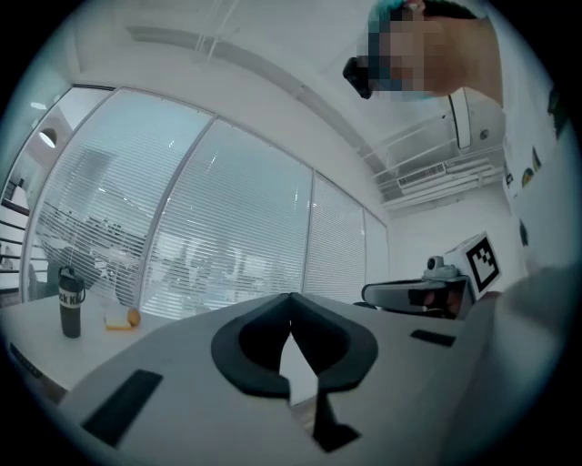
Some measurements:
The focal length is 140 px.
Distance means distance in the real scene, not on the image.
pixel column 339, row 218 distance from pixel column 287, row 249: 79.4 centimeters.
sensor-to-pixel column 309, row 279 distance: 112.6 centimeters.
foreground pick, pixel column 313, row 170 vs pixel column 287, row 249: Pixel column 287, row 249.
deeper object, pixel column 339, row 218 vs pixel column 393, row 239: Pixel column 393, row 239.
deeper of pixel column 252, row 196 and pixel column 208, row 201: Pixel column 252, row 196.
